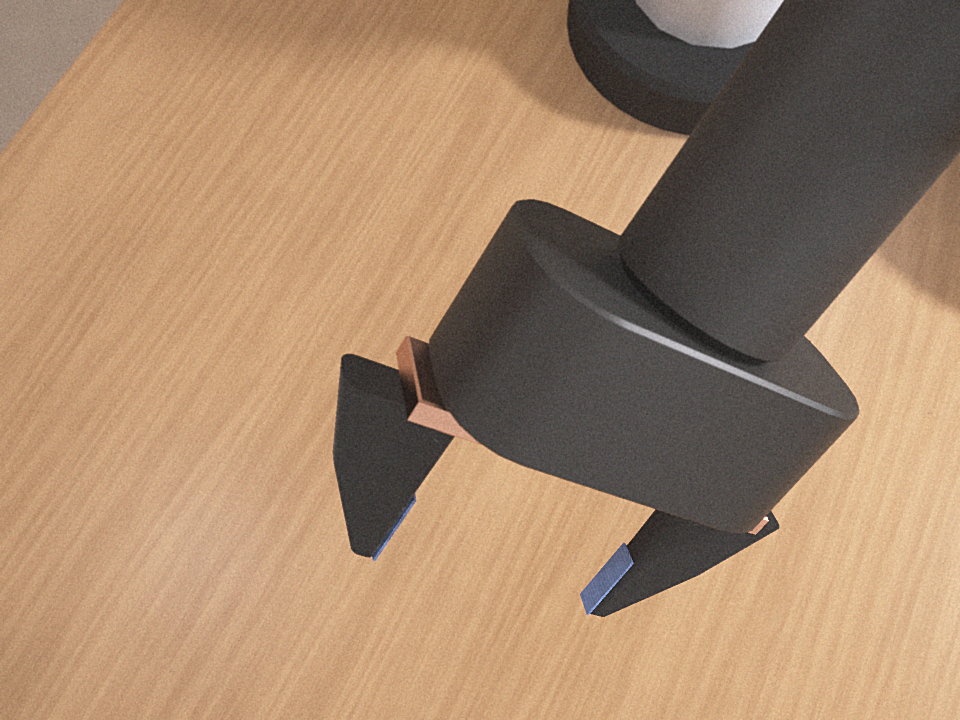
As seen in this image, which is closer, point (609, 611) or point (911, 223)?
point (609, 611)

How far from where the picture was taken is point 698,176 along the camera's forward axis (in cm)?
17.6

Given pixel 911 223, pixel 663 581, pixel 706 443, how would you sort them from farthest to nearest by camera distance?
pixel 911 223 > pixel 663 581 > pixel 706 443

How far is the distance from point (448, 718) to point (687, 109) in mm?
299

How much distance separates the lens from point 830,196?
16.5cm

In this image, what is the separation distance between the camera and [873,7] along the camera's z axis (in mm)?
154

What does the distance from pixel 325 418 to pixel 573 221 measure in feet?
0.792

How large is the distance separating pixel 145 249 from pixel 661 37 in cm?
27.1

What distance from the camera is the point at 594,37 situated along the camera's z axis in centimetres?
45.5

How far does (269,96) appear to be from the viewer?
1.587ft

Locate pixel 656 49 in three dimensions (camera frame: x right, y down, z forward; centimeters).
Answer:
(8.5, -15.0, 45.0)

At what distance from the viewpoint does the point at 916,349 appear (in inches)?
16.90

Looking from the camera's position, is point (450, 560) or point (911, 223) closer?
point (450, 560)

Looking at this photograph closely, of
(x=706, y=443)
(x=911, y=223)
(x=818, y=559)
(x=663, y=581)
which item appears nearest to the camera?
(x=706, y=443)

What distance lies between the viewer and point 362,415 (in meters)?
0.194

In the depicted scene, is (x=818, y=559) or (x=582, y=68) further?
(x=582, y=68)

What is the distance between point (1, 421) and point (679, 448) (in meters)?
0.345

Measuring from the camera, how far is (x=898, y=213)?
0.562 feet

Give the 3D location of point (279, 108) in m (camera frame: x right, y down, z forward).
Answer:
(-0.104, -0.130, 0.481)

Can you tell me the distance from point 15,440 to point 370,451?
0.284 metres

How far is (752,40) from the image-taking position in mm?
450

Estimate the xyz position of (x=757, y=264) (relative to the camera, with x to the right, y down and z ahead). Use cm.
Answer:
(5.1, -1.8, 17.2)

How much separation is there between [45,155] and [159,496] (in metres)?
0.193
